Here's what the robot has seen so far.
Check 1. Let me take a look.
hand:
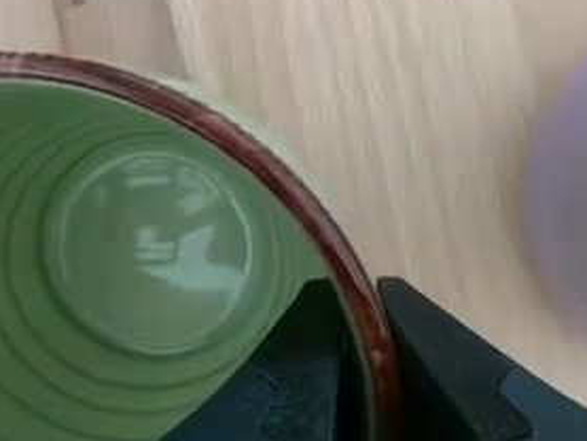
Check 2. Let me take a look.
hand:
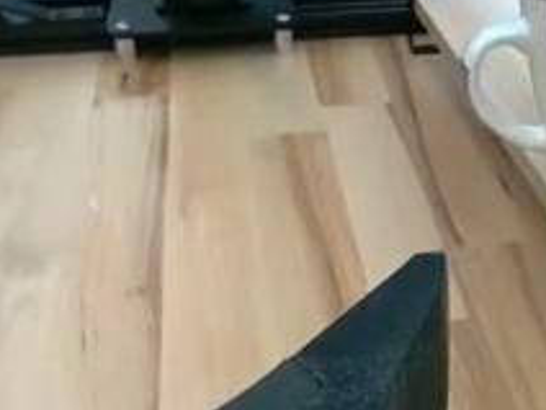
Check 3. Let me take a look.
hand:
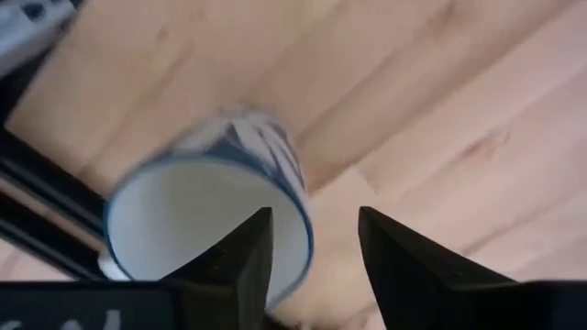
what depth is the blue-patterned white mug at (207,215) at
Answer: 111 mm
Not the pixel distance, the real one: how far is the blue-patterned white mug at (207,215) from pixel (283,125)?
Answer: 112 mm
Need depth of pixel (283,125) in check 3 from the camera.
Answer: 209 mm
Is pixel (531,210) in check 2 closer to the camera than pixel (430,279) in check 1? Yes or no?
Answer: No
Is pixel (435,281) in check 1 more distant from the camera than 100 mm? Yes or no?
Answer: Yes
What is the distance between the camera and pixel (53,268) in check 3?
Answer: 242 mm
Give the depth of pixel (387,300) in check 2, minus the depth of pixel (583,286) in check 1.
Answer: -78 mm
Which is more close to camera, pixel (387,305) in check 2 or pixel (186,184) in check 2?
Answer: Pixel (387,305) in check 2
